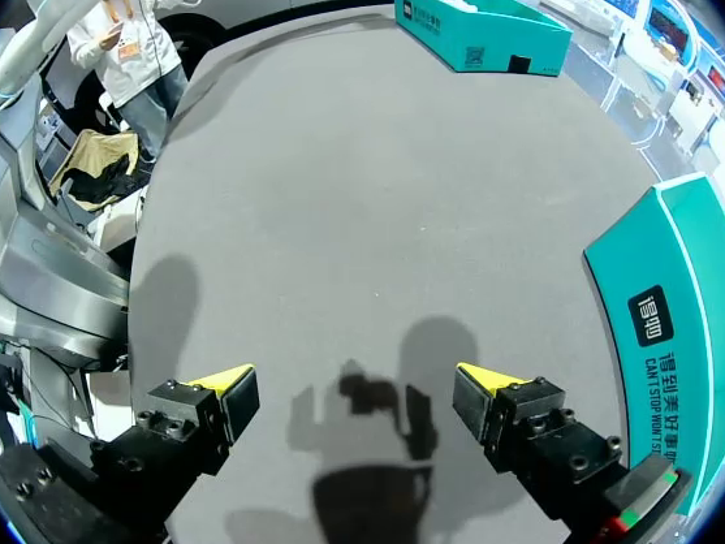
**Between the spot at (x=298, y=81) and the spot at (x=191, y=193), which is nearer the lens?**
The spot at (x=191, y=193).

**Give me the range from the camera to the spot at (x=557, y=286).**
25.1 cm.

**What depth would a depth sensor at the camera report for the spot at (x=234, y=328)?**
27.1 cm.

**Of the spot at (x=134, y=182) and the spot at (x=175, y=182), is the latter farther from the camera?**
No.

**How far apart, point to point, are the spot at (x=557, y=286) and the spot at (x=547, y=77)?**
52.5 cm.

